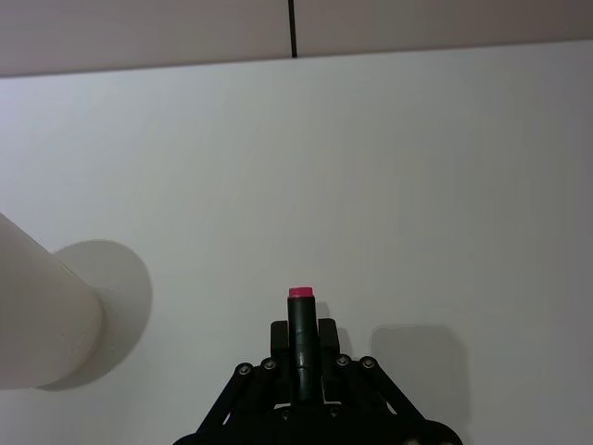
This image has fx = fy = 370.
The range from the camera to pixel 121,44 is 14 in.
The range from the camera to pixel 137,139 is 13 in.
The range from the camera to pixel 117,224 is 12 in.
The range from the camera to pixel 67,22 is 13 in.
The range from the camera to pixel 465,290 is 11 in.
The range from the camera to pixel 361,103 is 13 in.
